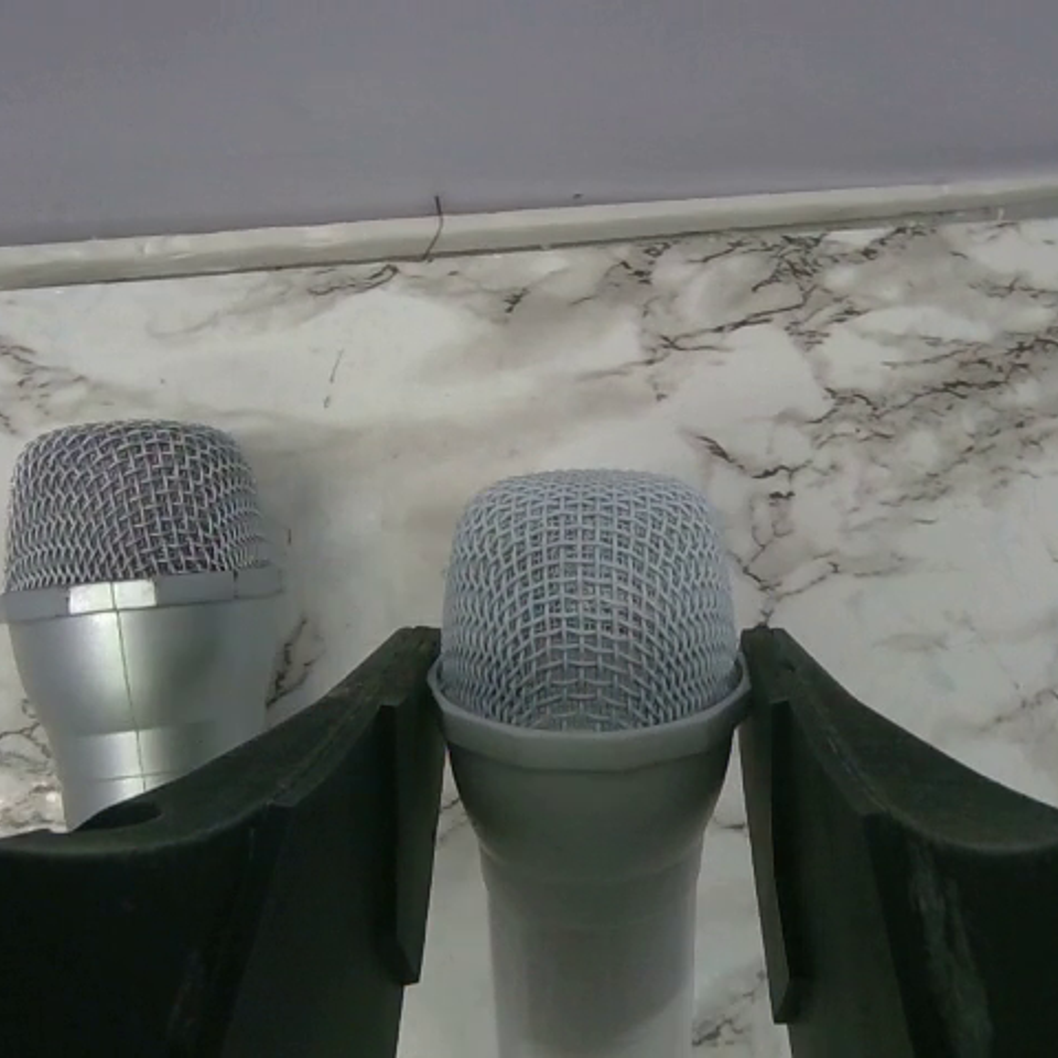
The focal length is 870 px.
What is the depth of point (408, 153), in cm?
19.8
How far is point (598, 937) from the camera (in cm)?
12.4
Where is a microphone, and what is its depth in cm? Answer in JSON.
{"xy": [587, 682], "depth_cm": 10.7}
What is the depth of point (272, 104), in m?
0.171
